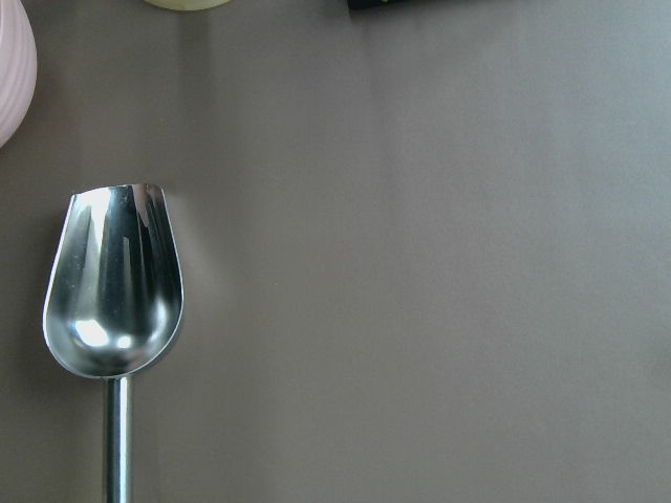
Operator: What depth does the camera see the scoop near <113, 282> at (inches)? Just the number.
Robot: 14.3
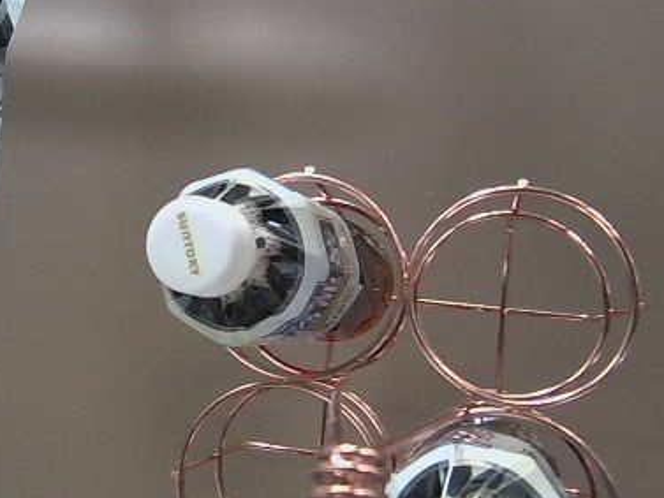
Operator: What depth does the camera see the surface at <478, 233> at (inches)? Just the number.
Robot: 21.2
